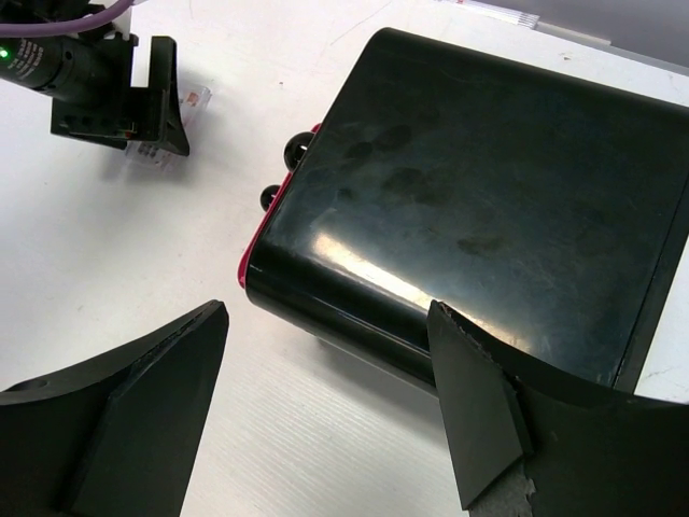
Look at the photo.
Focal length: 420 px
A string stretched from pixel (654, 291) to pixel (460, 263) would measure eight centimetres.
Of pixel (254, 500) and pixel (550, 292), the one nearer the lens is pixel (550, 292).
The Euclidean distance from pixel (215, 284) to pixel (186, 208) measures ten centimetres.
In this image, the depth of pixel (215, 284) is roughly forty-three centimetres.
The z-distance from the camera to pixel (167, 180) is forty-seven centimetres.
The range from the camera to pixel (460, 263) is twenty centimetres.
